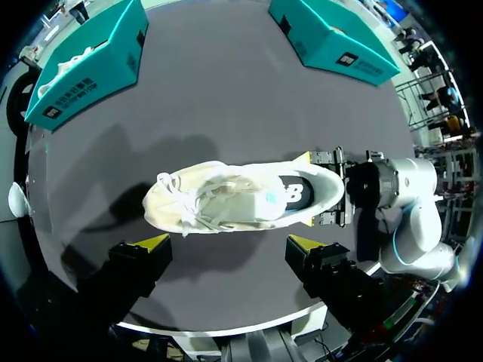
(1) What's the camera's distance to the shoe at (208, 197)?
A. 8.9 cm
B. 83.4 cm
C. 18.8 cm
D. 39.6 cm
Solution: C
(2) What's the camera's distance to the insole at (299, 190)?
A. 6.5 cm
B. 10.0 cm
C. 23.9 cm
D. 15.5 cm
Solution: C
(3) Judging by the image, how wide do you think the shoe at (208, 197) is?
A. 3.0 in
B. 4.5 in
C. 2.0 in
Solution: A
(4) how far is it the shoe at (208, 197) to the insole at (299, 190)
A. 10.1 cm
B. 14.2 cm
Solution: B
